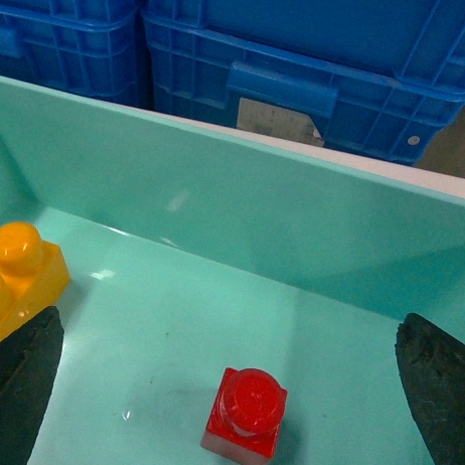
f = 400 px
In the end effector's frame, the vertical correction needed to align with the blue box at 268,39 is 1.5 in up.
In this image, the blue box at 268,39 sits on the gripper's right.
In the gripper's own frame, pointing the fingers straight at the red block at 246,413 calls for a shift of 0.5 in to the right and 3.0 in down.
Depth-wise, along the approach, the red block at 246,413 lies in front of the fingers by 1.2 in.
